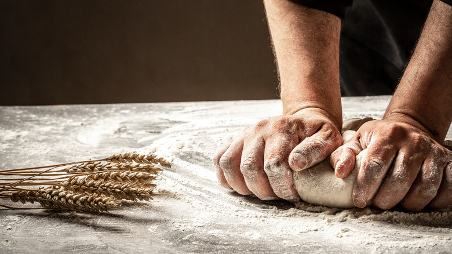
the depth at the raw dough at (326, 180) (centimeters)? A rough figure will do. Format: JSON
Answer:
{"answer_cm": 54}
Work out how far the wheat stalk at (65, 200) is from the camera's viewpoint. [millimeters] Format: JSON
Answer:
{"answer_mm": 529}
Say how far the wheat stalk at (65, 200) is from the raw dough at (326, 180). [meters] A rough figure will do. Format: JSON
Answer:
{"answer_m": 0.23}
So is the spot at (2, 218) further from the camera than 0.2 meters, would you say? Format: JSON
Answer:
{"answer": true}
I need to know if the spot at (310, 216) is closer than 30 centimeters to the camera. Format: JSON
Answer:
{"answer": false}
